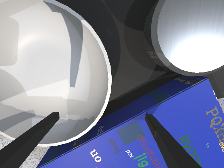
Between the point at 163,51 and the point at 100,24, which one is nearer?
the point at 163,51

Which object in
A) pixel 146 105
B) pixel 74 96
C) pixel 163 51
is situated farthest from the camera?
pixel 74 96

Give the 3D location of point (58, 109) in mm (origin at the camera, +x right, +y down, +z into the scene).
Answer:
(-63, 30, 159)

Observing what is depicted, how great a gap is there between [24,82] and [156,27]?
0.494 feet

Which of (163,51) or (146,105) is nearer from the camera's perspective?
(163,51)

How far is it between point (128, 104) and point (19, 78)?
0.422 ft

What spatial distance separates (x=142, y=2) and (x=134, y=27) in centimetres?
2.5

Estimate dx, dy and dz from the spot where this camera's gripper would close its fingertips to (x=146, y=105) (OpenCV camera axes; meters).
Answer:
(0.044, -0.009, 0.009)

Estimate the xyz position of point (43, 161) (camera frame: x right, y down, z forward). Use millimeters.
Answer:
(-76, 86, 148)

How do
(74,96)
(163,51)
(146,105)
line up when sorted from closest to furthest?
1. (163,51)
2. (146,105)
3. (74,96)

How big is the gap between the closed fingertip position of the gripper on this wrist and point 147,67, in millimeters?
75

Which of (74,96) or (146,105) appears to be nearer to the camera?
(146,105)

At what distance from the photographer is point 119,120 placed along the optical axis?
5.44 inches

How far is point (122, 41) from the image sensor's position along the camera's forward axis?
0.148 metres

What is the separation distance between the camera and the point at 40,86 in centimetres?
15.5

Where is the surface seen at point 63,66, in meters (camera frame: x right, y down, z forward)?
(-0.054, -0.020, 0.150)

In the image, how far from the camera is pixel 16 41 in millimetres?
139

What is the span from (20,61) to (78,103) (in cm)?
7.8

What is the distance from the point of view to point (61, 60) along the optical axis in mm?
148

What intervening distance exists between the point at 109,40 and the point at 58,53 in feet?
0.191

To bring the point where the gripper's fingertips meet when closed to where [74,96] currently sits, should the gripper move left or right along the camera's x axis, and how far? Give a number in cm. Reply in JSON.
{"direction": "left", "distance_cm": 3.5}

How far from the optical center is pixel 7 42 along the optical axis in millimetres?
136

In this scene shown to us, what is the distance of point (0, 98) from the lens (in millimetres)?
144

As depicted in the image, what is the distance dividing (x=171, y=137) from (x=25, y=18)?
15.8 cm

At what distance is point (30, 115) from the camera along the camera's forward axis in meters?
0.153

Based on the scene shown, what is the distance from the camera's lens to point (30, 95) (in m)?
0.157
